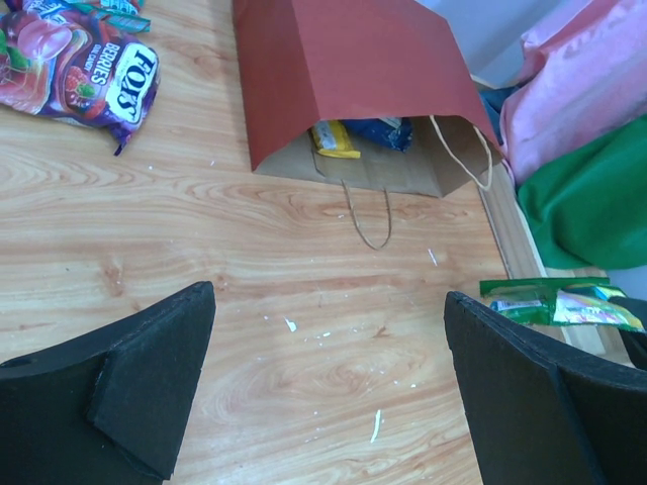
1. how far ahead of the gripper tips is the yellow wrapper along its axis
roughly 35.5 cm
2. How far do I need to slide sideways to line up with the green packet at <556, 302>?
20.2 cm right
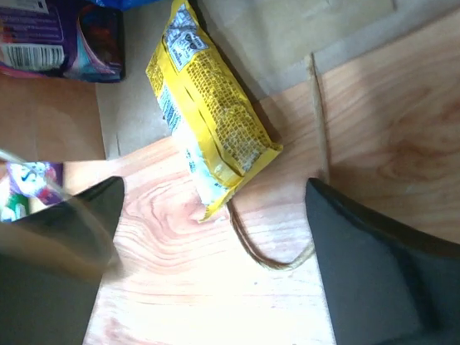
3. how far ahead of the gripper tips is the yellow wrapper along its axis
roughly 2.6 cm
4. How far do I need to slide sideways to line up with the yellow wrapper?
0.4 cm right
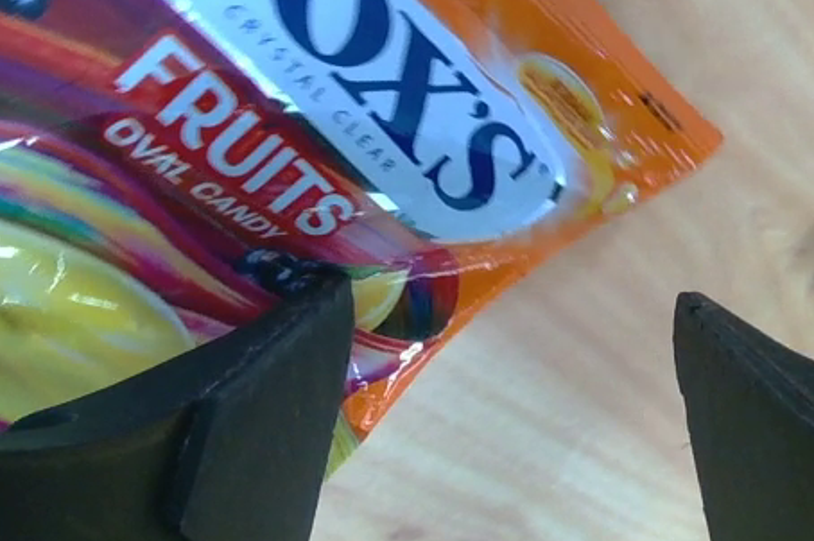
5. how far ahead of the gripper tips is the orange packet along its axis
roughly 0.8 cm
6. How far do I need to slide sideways to line up with the orange packet?
3.0 cm left
